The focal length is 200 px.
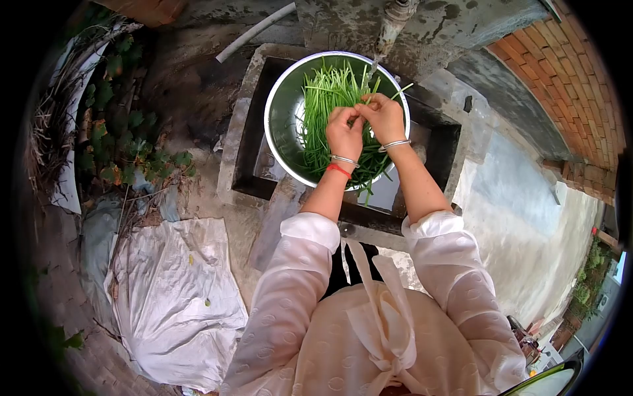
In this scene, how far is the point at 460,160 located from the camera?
0.57 metres

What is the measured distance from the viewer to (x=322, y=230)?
33.3 centimetres

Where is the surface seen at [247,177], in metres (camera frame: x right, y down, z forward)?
(-0.278, -0.082, 0.718)

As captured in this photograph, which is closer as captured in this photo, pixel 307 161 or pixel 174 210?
pixel 307 161

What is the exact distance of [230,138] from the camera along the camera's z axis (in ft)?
1.86

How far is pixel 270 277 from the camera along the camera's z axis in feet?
0.98

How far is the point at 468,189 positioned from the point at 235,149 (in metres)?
1.28

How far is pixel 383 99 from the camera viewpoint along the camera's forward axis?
0.33 metres

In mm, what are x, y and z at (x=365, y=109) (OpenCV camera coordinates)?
(80, -166, 345)

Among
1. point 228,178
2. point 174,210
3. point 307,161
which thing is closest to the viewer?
point 307,161

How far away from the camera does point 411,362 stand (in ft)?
0.50

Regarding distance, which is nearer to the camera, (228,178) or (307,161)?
(307,161)

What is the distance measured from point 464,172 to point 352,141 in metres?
1.02

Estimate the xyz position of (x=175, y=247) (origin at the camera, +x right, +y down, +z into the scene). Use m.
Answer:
(-1.148, 0.375, 1.240)

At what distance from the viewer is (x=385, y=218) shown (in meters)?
0.76

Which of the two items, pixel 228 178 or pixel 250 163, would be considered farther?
pixel 250 163

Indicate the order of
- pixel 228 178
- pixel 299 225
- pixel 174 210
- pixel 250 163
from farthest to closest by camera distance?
1. pixel 174 210
2. pixel 250 163
3. pixel 228 178
4. pixel 299 225

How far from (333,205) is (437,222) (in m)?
0.18

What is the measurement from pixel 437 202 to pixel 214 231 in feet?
4.45

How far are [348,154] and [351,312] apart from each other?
0.27 meters

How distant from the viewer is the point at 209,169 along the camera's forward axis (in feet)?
3.81

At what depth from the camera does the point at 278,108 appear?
1.479 ft

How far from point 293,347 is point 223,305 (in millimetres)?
1456
